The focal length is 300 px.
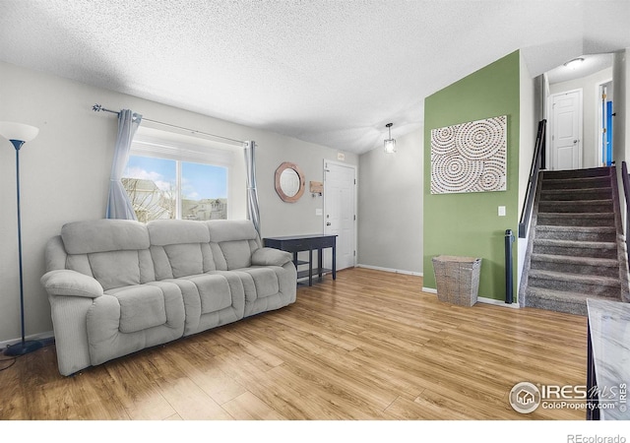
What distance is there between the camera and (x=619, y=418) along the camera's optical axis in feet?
1.84

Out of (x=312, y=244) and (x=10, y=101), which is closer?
(x=10, y=101)

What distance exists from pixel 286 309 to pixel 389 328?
1173mm

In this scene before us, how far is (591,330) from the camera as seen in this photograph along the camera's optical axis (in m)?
0.97

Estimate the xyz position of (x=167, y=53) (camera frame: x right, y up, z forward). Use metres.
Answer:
(-1.24, 1.41, 2.55)

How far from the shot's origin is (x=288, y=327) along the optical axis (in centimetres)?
291

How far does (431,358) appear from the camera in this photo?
2256 millimetres

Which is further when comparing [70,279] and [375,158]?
[375,158]

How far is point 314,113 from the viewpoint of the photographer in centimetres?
411

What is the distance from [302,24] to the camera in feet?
8.14

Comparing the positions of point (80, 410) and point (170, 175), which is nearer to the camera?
point (80, 410)

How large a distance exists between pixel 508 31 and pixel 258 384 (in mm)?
3897

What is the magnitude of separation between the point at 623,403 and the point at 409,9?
284 centimetres

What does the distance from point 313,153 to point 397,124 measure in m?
1.44

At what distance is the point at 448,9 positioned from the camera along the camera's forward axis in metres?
2.57

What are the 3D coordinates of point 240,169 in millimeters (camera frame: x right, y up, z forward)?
(-1049, 729, 4277)

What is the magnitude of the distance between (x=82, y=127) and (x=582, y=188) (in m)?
6.52

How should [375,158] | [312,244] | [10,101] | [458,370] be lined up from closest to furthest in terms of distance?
[458,370] → [10,101] → [312,244] → [375,158]

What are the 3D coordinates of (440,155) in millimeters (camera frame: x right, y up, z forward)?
(1682, 891, 4062)

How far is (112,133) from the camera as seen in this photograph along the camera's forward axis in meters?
3.02

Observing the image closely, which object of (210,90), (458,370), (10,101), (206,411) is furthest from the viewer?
(210,90)

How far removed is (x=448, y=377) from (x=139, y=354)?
227cm

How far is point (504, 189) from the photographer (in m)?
3.56
